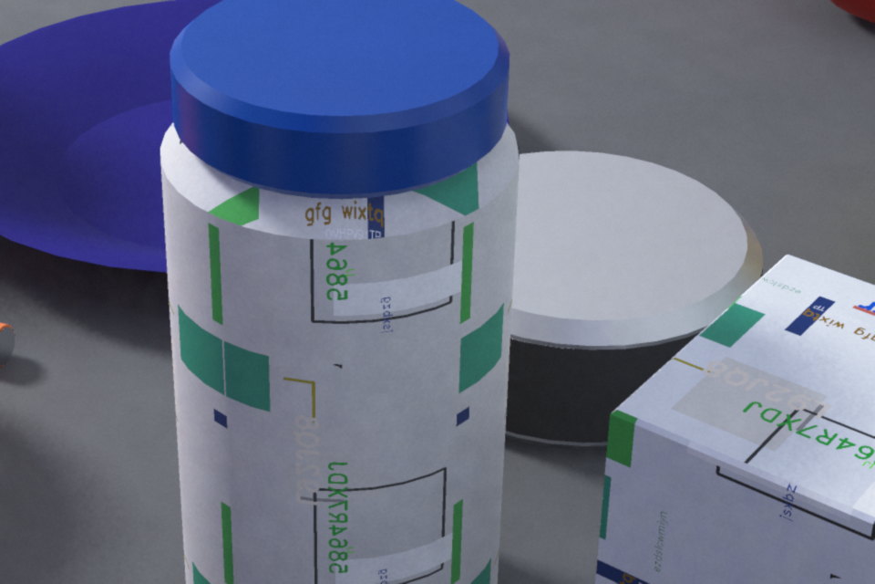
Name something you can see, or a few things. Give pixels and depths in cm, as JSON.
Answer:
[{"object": "jar", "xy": [340, 290], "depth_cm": 31.9}]

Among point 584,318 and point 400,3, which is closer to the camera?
point 400,3

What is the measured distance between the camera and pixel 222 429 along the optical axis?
1.126ft

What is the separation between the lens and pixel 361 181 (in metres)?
0.312

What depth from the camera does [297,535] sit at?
348 mm

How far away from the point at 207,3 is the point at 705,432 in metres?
0.322

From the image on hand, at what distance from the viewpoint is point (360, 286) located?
31.9cm

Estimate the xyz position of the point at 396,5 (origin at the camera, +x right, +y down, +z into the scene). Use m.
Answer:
(-0.007, -0.050, 0.343)

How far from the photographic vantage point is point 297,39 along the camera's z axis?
1.084 feet

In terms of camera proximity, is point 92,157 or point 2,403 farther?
point 92,157

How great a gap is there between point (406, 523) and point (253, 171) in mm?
74

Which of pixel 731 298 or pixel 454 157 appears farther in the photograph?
pixel 731 298

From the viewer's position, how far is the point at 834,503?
0.991ft

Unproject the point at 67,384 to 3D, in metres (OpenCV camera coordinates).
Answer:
(-0.087, 0.022, 0.460)

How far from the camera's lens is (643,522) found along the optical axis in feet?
1.075

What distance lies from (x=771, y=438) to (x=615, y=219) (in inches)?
5.97

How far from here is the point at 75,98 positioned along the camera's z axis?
1.851 ft

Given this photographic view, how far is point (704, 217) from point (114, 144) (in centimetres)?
17.9
